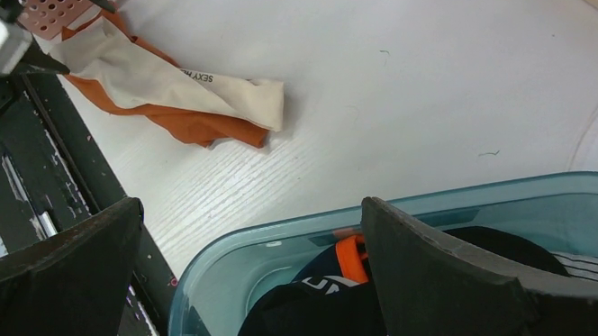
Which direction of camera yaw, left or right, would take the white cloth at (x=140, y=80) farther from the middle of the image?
Right.
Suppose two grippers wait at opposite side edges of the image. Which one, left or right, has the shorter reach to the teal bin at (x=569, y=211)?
Right.
